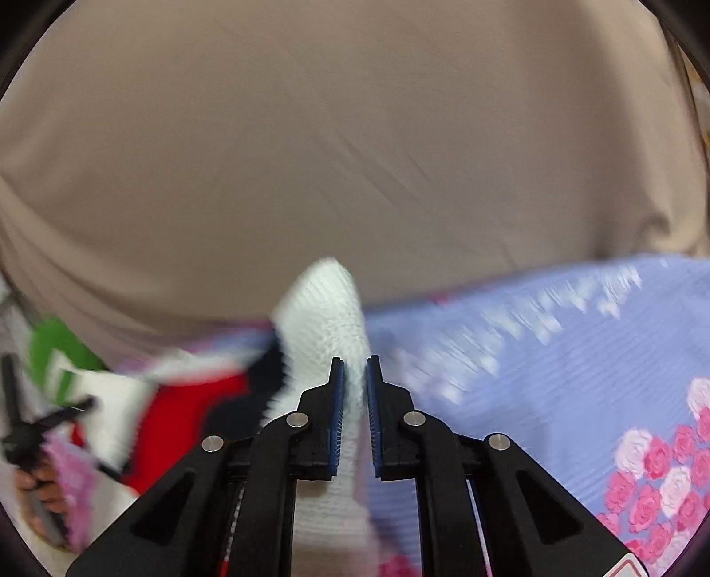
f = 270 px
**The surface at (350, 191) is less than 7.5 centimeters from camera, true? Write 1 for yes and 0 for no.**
0

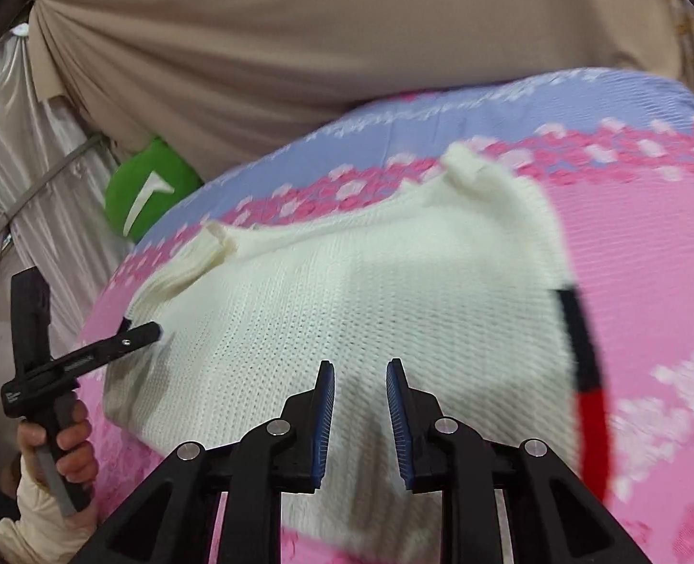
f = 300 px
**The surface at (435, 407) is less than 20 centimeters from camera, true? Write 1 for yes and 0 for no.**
1

